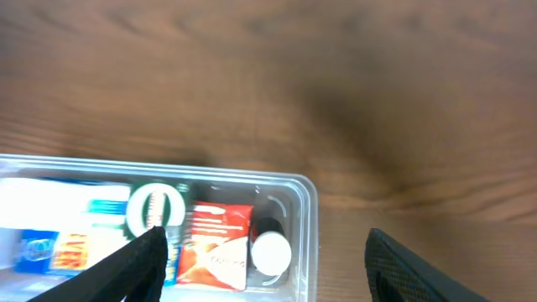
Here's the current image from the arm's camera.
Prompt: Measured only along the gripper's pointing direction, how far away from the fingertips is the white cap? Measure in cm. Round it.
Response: 9 cm.

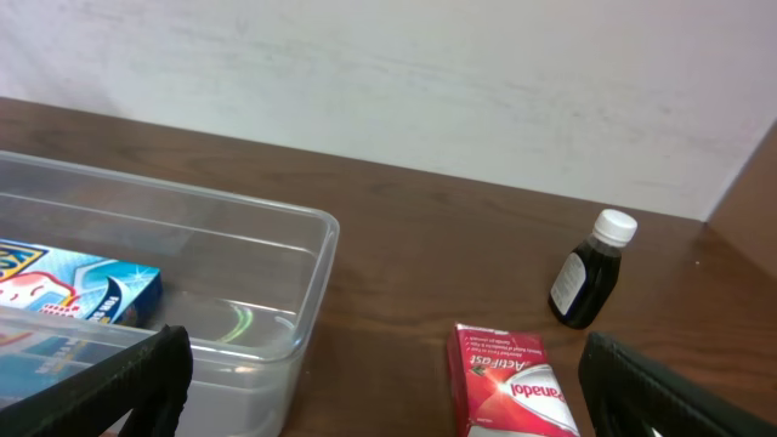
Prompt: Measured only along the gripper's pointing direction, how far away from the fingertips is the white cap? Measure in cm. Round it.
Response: 22 cm.

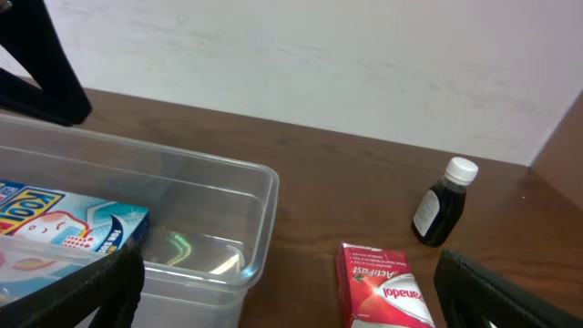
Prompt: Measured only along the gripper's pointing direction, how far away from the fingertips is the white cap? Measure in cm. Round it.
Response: 22 cm.

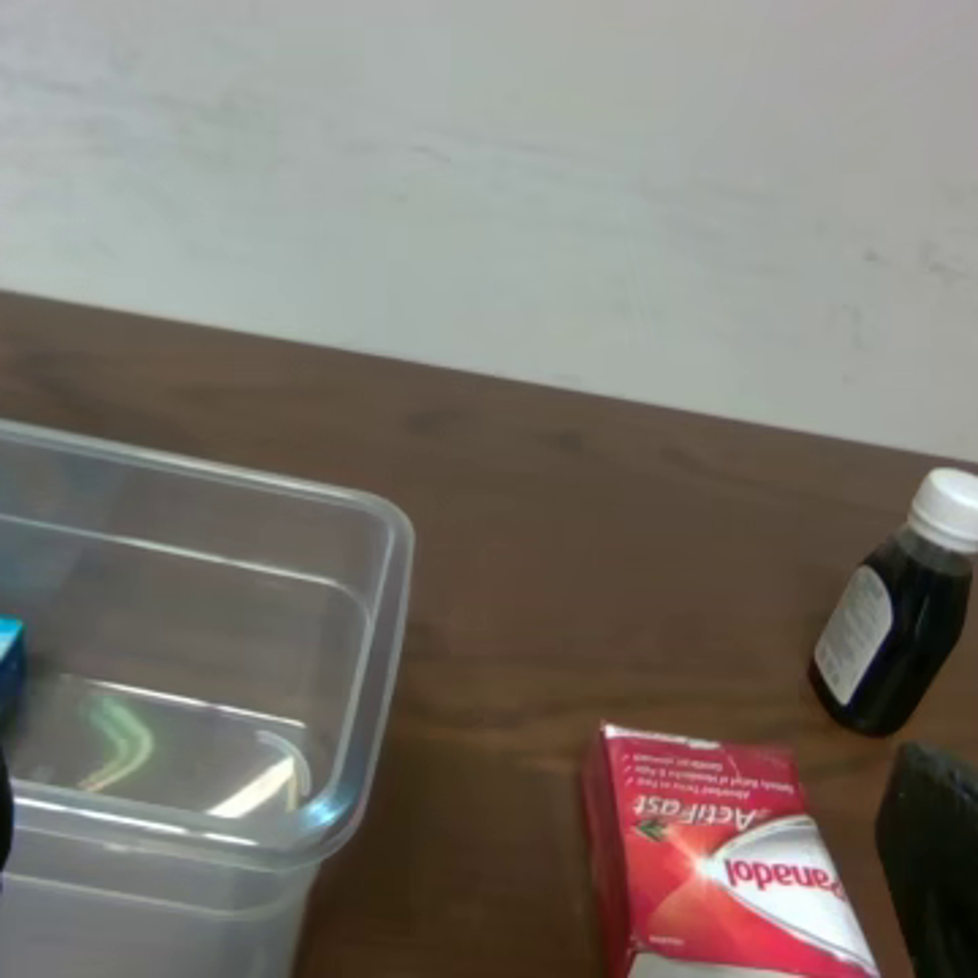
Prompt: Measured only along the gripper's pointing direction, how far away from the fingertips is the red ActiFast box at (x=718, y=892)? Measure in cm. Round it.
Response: 11 cm.

